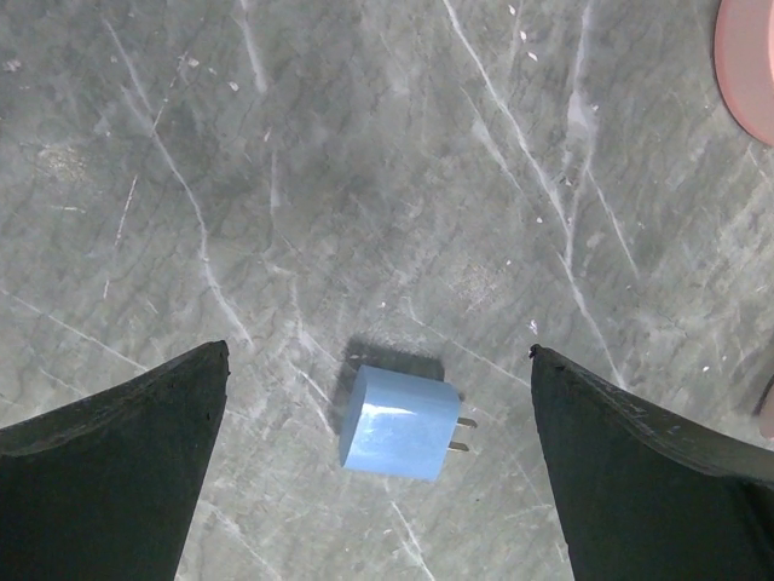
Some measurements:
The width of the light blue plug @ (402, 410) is 1.8 inches.
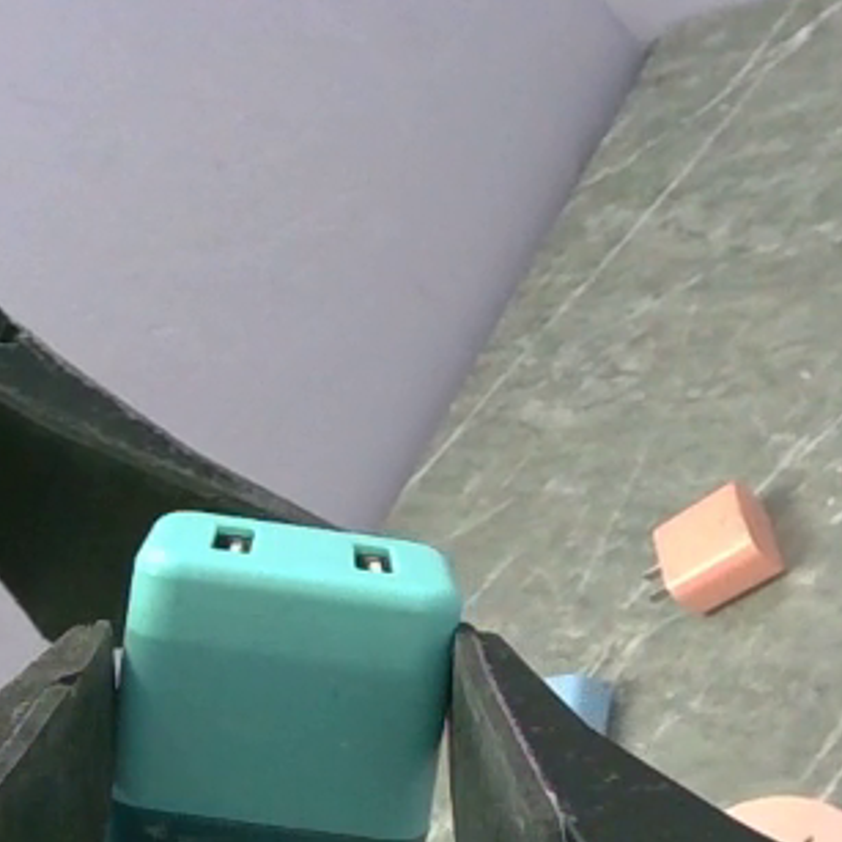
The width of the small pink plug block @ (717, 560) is 1.9 inches.
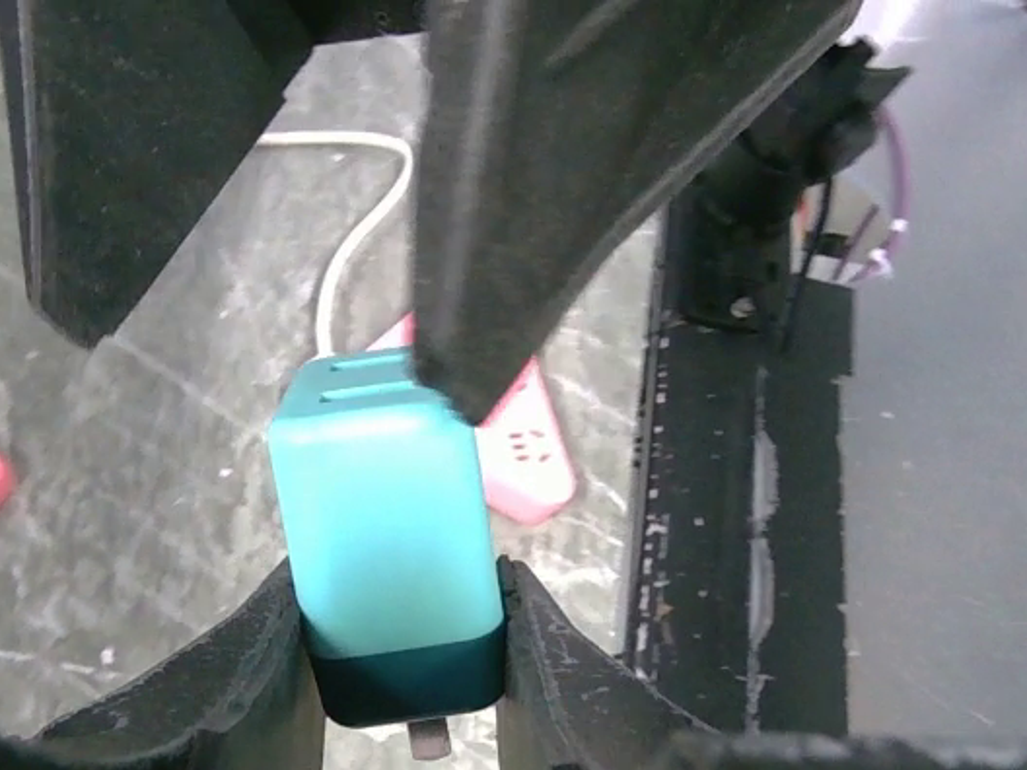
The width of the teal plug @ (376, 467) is 1.0 inches.
